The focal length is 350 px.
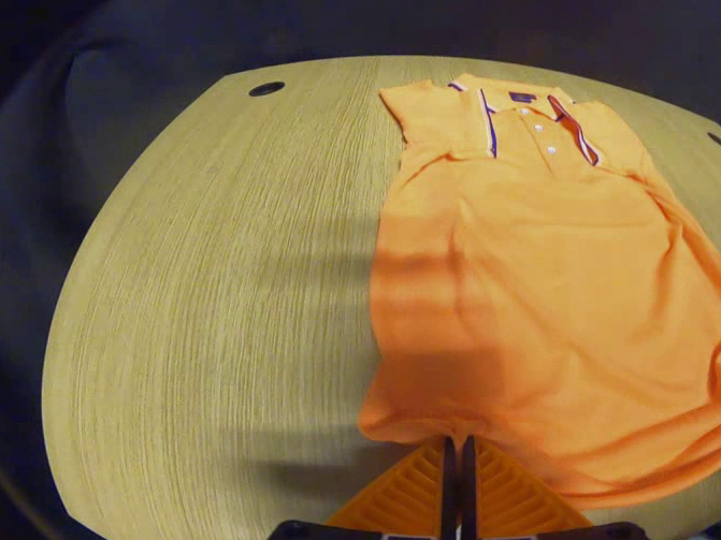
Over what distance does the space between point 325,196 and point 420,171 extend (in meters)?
0.084

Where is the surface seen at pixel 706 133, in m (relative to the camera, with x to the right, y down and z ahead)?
(0.642, -0.352, 0.367)

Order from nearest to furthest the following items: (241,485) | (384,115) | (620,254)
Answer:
(241,485)
(620,254)
(384,115)

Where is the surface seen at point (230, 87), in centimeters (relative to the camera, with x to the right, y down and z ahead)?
(-25.9, -36.6, 50.5)

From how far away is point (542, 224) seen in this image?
0.235 meters

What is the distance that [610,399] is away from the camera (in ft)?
0.479

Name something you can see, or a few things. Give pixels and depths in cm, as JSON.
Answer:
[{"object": "shirt", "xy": [544, 285], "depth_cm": 20.2}]

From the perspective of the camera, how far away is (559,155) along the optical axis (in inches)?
11.42

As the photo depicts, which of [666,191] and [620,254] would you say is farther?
[666,191]

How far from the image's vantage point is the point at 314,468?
0.157 meters

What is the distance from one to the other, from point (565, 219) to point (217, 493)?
1.091ft

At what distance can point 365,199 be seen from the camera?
0.273 meters

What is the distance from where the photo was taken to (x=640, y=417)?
13.4 centimetres

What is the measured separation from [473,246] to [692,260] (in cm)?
20.4

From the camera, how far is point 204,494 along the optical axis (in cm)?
15.1

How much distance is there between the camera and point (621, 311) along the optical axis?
18.0cm

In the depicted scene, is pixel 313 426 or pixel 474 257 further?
pixel 474 257

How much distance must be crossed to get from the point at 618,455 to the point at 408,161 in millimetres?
299
